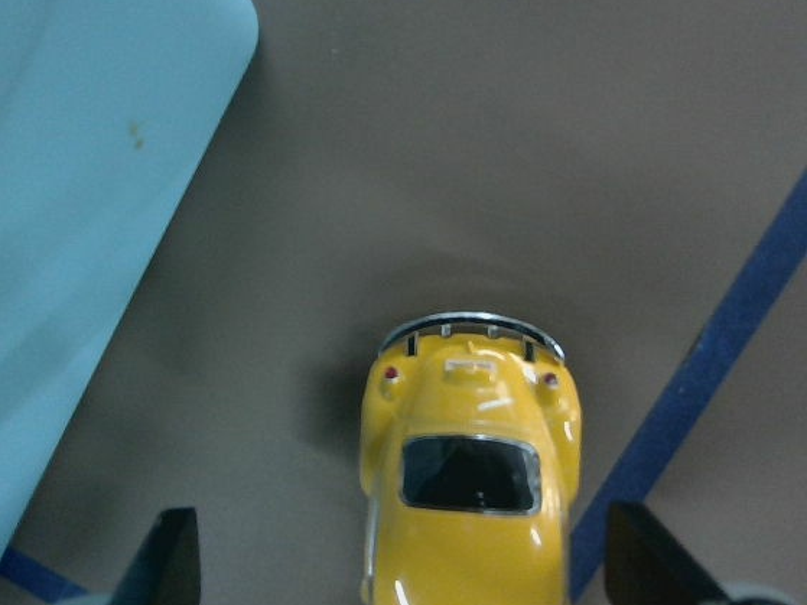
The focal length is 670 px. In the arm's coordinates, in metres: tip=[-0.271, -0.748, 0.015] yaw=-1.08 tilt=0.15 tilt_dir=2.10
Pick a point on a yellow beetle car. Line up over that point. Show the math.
Yellow beetle car: at (471, 418)
Spot straight below the gripper: (398, 526)
Gap right in the picture ≈ 0.017 m
Gap up in the picture ≈ 0.033 m
Picture right, in the arm's axes = (cos(yaw), sin(yaw)) = (cos(-1.08), sin(-1.08)) = (0.471, -0.882)
Picture up, in the arm's axes = (-sin(yaw), cos(yaw)) = (0.882, 0.471)
Move = gap right · picture right + gap up · picture up = 0.017 · (0.471, -0.882) + 0.033 · (0.882, 0.471) = (0.037, 0.001) m
Goal = tip + move = (-0.271, -0.748) + (0.037, 0.001) = (-0.234, -0.747) m
Length of the move = √(0.037² + 0.001²) = 0.037 m
Lined up already (within 0.02 m)? 0.037 ≥ 0.02, so no
